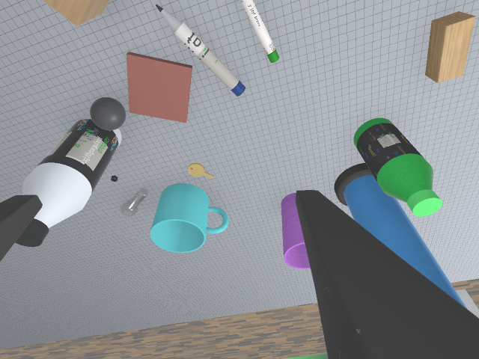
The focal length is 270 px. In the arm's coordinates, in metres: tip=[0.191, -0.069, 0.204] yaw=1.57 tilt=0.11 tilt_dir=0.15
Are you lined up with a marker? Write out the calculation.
Marker: at (203, 53)
Going straight down, the gripper lands at: (212, 24)
Gap right in the image ≈ -0.013 m
Gap up in the image ≈ -0.026 m
Image right, in the arm's axes = (cos(yaw), sin(yaw)) = (cos(1.57), sin(1.57)) = (0.001, 1.000)
Image up, in the arm's axes = (-sin(yaw), cos(yaw)) = (-1.000, 0.001)
Move = gap right * image right + gap up * image up = -0.013 * (0.001, 1.000) + (-0.026) * (-1.000, 0.001) = (0.026, -0.013) m
Goal = tip + move = (0.191, -0.069) + (0.026, -0.013) = (0.217, -0.082) m
Length of the move = sqrt(0.026^2 + (-0.013)^2) = 0.029 m
Lined up (within 0.02 m)? 0.029 >= 0.02, so no
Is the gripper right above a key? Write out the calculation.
Key: at (198, 170)
Going straight down, the gripper lands at: (212, 24)
Gap right in the image ≈ -0.042 m
Gap up in the image ≈ -0.212 m
Image right, in the arm's axes = (cos(yaw), sin(yaw)) = (cos(1.57), sin(1.57)) = (0.001, 1.000)
Image up, in the arm's axes = (-sin(yaw), cos(yaw)) = (-1.000, 0.001)
Move = gap right * image right + gap up * image up = -0.042 * (0.001, 1.000) + (-0.212) * (-1.000, 0.001) = (0.212, -0.042) m
Goal = tip + move = (0.191, -0.069) + (0.212, -0.042) = (0.403, -0.111) m
Length of the move = sqrt(0.212^2 + (-0.042)^2) = 0.216 m
Lined up (within 0.02 m)? 0.216 >= 0.02, so no
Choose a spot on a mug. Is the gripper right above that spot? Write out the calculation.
Mug: at (186, 209)
Going straight down, the gripper lands at: (212, 24)
Gap right in the image ≈ -0.060 m
Gap up in the image ≈ -0.244 m
Image right, in the arm's axes = (cos(yaw), sin(yaw)) = (cos(1.57), sin(1.57)) = (0.001, 1.000)
Image up, in the arm's axes = (-sin(yaw), cos(yaw)) = (-1.000, 0.001)
Move = gap right * image right + gap up * image up = -0.060 * (0.001, 1.000) + (-0.244) * (-1.000, 0.001) = (0.244, -0.060) m
Goal = tip + move = (0.191, -0.069) + (0.244, -0.060) = (0.435, -0.129) m
Length of the move = sqrt(0.244^2 + (-0.060)^2) = 0.251 m
Lined up (within 0.02 m)? 0.251 >= 0.02, so no
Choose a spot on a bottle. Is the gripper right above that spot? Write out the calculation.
Bottle: at (68, 176)
Going straight down, the gripper lands at: (212, 24)
Gap right in the image ≈ -0.158 m
Gap up in the image ≈ -0.115 m
Image right, in the arm's axes = (cos(yaw), sin(yaw)) = (cos(1.57), sin(1.57)) = (0.001, 1.000)
Image up, in the arm's axes = (-sin(yaw), cos(yaw)) = (-1.000, 0.001)
Move = gap right * image right + gap up * image up = -0.158 * (0.001, 1.000) + (-0.115) * (-1.000, 0.001) = (0.115, -0.158) m
Goal = tip + move = (0.191, -0.069) + (0.115, -0.158) = (0.306, -0.227) m
Length of the move = sqrt(0.115^2 + (-0.158)^2) = 0.195 m
Lined up (within 0.02 m)? 0.195 >= 0.02, so no
